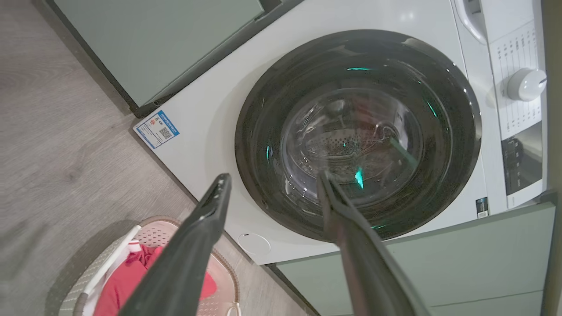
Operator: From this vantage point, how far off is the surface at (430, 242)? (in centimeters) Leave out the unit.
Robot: 57.9
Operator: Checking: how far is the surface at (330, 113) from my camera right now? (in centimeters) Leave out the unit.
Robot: 44.8
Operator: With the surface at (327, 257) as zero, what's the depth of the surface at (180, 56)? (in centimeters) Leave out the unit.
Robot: -24.7
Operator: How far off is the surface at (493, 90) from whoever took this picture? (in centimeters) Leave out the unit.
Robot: 37.5
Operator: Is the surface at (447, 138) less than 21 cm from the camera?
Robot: no
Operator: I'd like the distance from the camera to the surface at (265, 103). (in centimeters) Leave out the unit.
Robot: 41.9
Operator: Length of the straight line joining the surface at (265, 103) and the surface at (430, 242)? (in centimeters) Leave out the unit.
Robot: 58.4
